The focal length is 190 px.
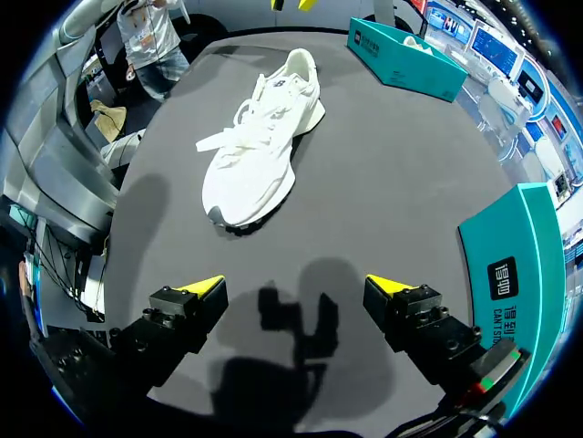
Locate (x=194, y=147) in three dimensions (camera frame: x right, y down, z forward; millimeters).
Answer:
(-181, -113, 301)

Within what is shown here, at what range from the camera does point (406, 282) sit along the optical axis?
20.8cm

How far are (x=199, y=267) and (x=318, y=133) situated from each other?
27.5 centimetres

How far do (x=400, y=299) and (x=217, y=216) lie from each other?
187 millimetres

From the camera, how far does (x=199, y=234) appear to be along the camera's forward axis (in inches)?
9.26

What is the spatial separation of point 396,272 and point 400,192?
0.122 meters

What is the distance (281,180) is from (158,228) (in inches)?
7.80

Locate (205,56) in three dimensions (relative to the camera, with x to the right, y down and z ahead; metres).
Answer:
(-0.363, -0.621, 0.529)

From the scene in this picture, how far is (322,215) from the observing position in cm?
24.7

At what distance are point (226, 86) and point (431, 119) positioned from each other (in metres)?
0.520

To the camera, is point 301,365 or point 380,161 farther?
point 380,161

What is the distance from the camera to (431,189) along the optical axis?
26.7 cm

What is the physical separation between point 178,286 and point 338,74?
575 mm

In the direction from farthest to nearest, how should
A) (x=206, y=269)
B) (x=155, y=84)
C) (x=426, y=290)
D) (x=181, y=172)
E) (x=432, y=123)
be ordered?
(x=155, y=84) > (x=432, y=123) > (x=181, y=172) > (x=206, y=269) > (x=426, y=290)

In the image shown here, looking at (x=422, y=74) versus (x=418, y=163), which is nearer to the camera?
(x=418, y=163)

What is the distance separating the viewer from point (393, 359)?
0.165m

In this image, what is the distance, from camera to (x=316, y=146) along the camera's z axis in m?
0.297

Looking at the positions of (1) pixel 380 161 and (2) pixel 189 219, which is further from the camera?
(1) pixel 380 161

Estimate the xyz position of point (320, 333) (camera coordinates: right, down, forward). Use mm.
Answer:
(28, 140, 186)

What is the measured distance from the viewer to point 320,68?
430mm

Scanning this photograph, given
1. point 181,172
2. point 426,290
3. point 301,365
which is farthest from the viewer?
point 181,172

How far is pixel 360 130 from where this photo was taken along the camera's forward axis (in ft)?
1.038

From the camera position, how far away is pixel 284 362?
17.1 cm
